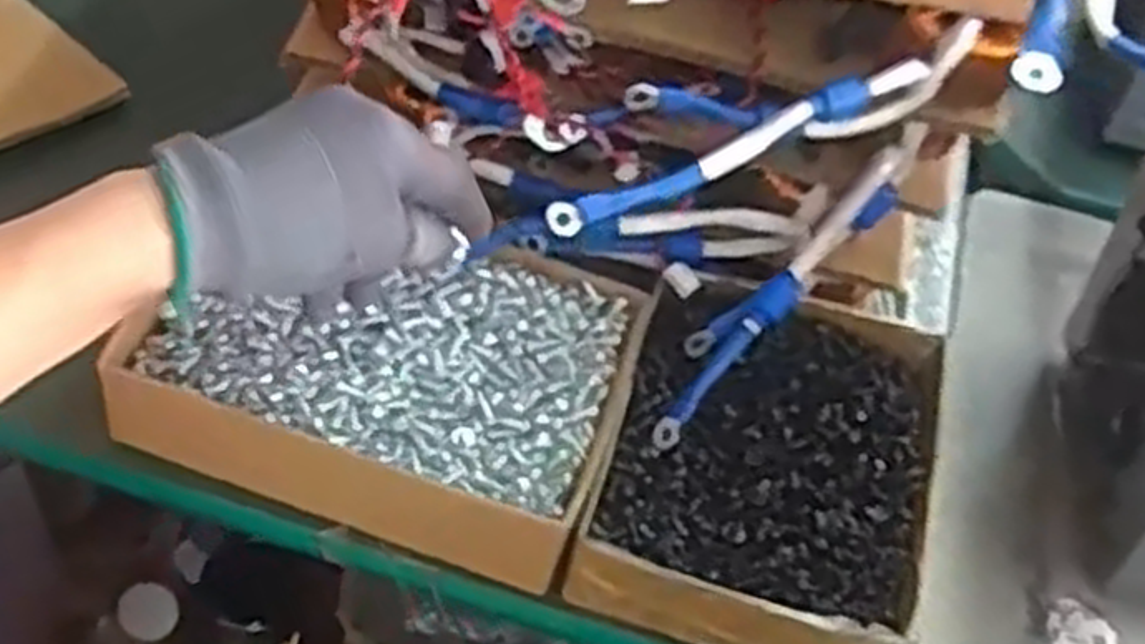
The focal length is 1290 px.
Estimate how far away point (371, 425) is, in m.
0.551
